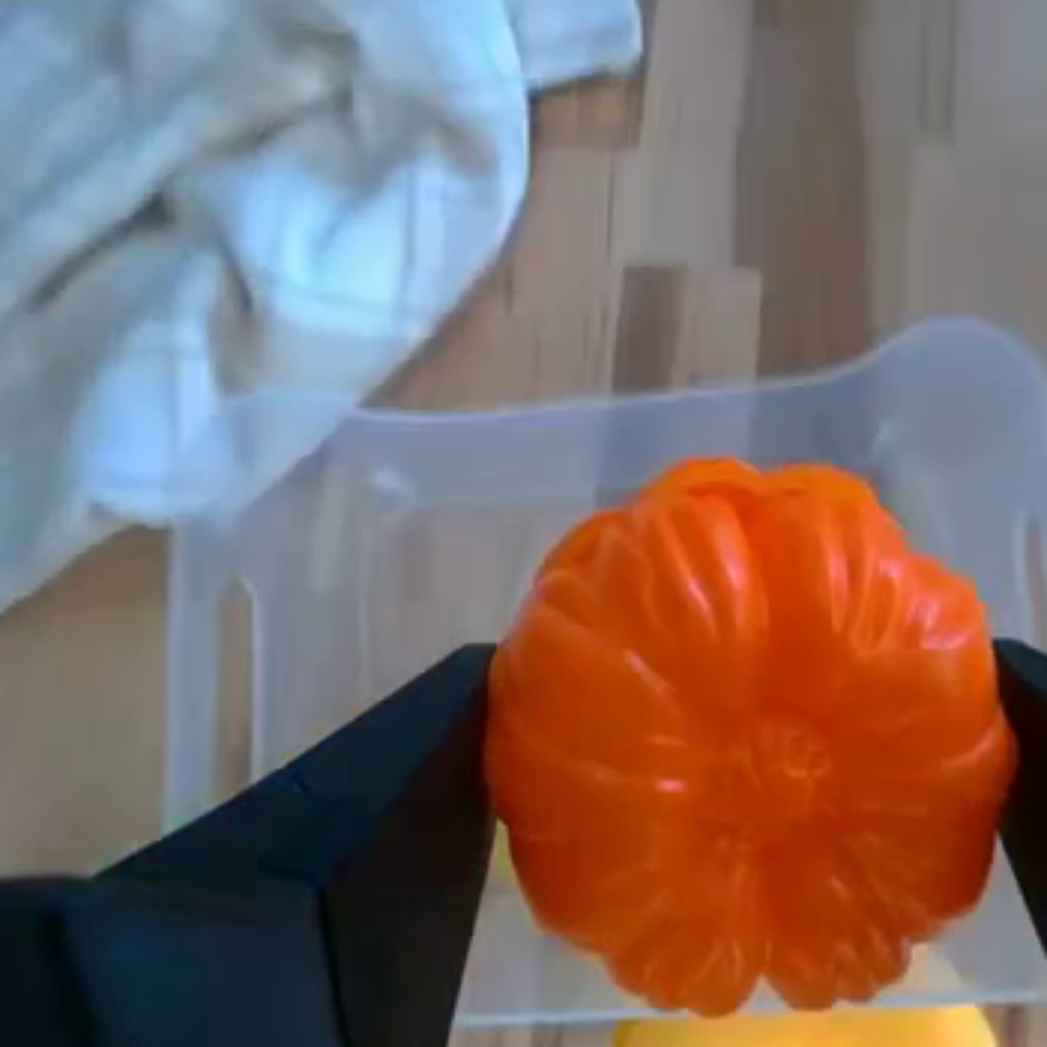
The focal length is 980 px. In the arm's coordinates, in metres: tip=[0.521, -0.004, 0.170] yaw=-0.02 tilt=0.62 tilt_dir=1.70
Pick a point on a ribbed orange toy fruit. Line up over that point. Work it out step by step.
Ribbed orange toy fruit: at (749, 764)
Spot straight below the gripper: (750, 683)
Error right in the image ≈ 0.000 m
Error up in the image ≈ -0.009 m
Image right, in the arm's axes = (cos(yaw), sin(yaw)) = (cos(-0.02), sin(-0.02)) = (1.000, -0.020)
Image up, in the arm's axes = (-sin(yaw), cos(yaw)) = (0.020, 1.000)
Move = error right * image right + error up * image up = 0.000 * (1.000, -0.020) + (-0.009) * (0.020, 1.000) = (0.000, -0.009) m
New position = tip + move = (0.521, -0.004) + (0.000, -0.009) = (0.521, -0.013) m
Length of the move = sqrt(0.000^2 + (-0.009)^2) = 0.009 m
Lined up before moving (within 0.02 m)? 0.009 < 0.02, so yes
